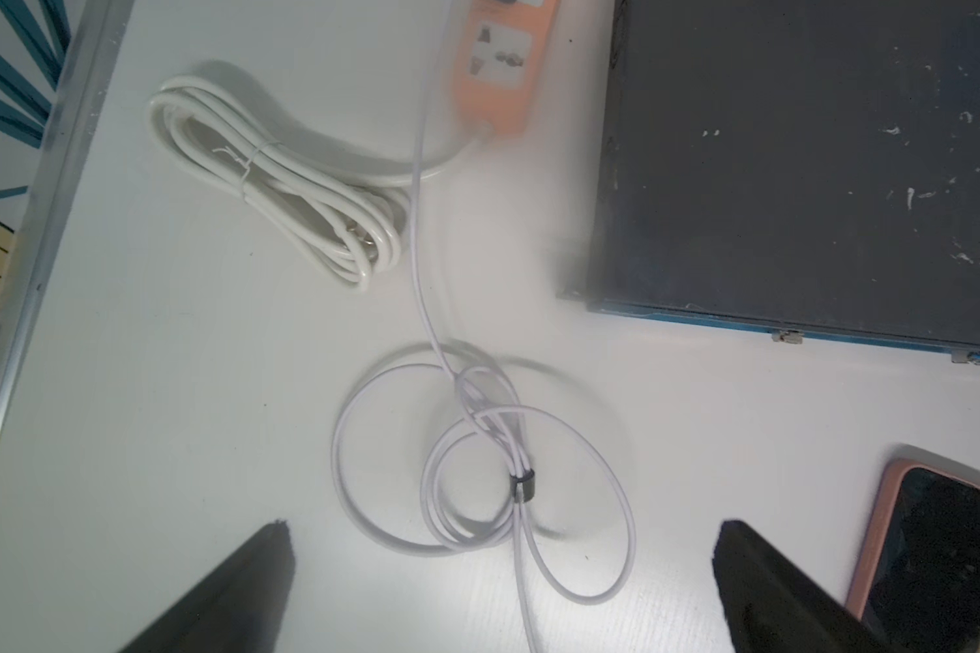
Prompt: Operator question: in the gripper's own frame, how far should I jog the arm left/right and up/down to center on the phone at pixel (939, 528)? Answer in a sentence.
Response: To center the phone at pixel (939, 528) on the tool axis, the gripper moves 26.9 cm right and 15.5 cm down.

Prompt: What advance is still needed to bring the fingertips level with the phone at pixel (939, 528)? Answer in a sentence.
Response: The gripper's remaining advance to be level with the phone at pixel (939, 528) is 11.5 cm.

